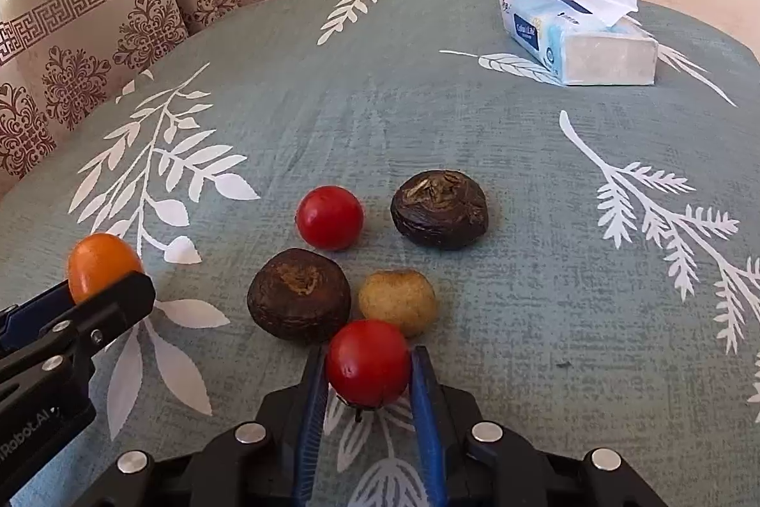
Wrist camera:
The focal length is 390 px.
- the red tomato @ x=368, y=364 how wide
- The physical width of the red tomato @ x=368, y=364 comes out to 2.5 centimeters.
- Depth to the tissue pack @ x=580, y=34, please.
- The range from the camera to the tissue pack @ x=580, y=34 is 20.4 centimeters.
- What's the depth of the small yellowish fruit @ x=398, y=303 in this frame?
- The estimated depth of the small yellowish fruit @ x=398, y=303 from the camera is 13.4 centimeters.
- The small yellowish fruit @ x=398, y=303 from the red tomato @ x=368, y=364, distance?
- The Euclidean distance from the small yellowish fruit @ x=398, y=303 to the red tomato @ x=368, y=364 measures 3.1 centimeters.
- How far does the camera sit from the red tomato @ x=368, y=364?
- The red tomato @ x=368, y=364 lies at roughly 10.8 centimeters from the camera.
